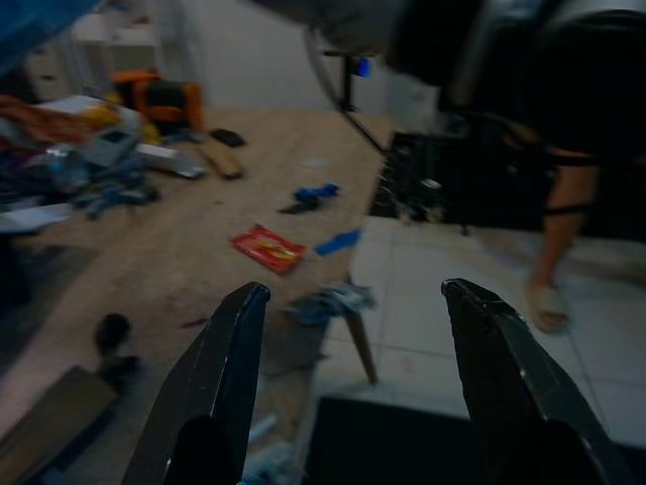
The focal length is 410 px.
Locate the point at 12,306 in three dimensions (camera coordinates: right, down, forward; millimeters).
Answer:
(-254, 53, 329)

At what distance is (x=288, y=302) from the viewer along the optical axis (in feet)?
1.078

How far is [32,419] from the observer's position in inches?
9.16

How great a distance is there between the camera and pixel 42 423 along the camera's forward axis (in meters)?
0.231

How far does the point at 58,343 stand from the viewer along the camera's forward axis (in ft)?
0.967

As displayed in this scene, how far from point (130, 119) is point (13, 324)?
38.1cm

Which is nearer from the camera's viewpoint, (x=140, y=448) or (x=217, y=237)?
(x=140, y=448)

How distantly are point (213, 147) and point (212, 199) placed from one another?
6.89 inches

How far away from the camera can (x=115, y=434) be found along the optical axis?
9.41 inches

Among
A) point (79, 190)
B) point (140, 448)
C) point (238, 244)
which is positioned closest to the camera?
point (140, 448)

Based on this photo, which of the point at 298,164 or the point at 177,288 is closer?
the point at 177,288

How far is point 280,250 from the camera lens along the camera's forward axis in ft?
1.283

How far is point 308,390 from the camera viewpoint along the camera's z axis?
0.874ft

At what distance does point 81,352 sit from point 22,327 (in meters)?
0.061

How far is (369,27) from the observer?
0.224 m

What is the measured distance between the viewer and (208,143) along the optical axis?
2.093 ft

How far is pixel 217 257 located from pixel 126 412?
161 mm

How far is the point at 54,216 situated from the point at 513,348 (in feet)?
1.416

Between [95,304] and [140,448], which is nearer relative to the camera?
[140,448]

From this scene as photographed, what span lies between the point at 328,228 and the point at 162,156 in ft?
0.884

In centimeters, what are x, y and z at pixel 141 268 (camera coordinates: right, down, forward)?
(-16.6, 2.5, 36.6)

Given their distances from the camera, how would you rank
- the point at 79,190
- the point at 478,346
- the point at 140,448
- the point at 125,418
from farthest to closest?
the point at 79,190
the point at 125,418
the point at 478,346
the point at 140,448

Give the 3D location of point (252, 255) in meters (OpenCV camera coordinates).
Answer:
(-0.069, 0.013, 0.383)
